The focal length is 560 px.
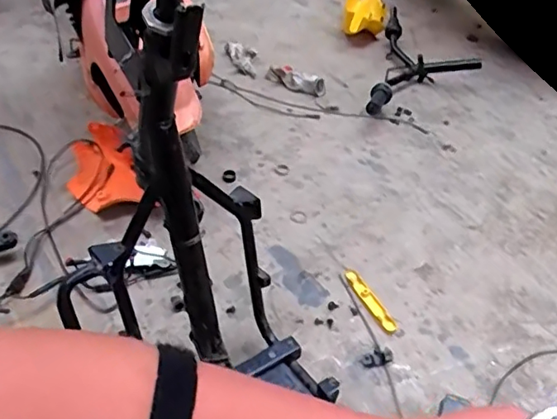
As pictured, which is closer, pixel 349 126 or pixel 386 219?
pixel 386 219

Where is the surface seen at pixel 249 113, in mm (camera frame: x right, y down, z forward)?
(-74, -250, 1473)

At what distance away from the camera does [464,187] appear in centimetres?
127.3

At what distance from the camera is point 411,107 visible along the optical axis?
1.53m

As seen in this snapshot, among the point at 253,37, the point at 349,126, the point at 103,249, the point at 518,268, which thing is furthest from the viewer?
the point at 253,37

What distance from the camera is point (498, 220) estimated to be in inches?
46.97

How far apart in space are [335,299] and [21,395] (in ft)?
2.67

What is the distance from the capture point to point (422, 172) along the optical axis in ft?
4.31

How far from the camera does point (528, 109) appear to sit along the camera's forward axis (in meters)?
1.55

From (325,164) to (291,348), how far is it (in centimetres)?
56.8

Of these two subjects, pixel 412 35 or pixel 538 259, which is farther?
pixel 412 35

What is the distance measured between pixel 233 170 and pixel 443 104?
26.27 inches

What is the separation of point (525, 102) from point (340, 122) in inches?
21.59

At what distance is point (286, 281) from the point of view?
3.482 feet

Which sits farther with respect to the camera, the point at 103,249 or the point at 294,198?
the point at 294,198

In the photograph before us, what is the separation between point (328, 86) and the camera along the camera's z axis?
1568 millimetres

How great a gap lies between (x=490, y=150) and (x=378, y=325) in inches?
25.25

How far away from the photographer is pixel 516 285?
1.07 m

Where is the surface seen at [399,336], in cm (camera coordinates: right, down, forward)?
(20.6, 21.7, 96.0)

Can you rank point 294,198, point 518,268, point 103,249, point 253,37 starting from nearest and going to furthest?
1. point 103,249
2. point 518,268
3. point 294,198
4. point 253,37

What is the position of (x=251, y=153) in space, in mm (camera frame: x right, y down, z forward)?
(-63, -132, 1325)

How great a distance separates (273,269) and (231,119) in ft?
1.66

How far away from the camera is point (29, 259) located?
106.5cm
